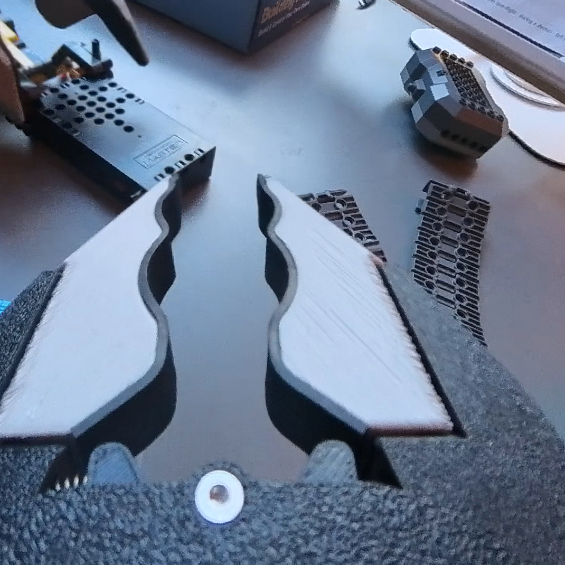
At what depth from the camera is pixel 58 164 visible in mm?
232

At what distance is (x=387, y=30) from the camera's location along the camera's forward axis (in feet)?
1.502

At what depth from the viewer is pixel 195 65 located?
328 millimetres

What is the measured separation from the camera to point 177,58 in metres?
0.328

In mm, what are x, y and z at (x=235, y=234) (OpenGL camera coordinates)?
(-28, 28, -238)

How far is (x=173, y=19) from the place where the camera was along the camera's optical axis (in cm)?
36.2

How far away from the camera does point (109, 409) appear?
65 mm

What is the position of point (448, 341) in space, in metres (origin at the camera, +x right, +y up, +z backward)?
(0.029, -0.010, -0.085)

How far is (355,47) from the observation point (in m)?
0.415

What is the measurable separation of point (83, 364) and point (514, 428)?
0.224 feet

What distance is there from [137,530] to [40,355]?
0.036m

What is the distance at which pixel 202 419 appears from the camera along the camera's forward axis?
179mm

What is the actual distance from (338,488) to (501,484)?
0.077ft

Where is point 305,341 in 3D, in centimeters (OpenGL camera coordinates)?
(0.4, -1.0, -8.1)

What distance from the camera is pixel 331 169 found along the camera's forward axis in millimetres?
293

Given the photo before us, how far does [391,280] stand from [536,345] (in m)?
0.190
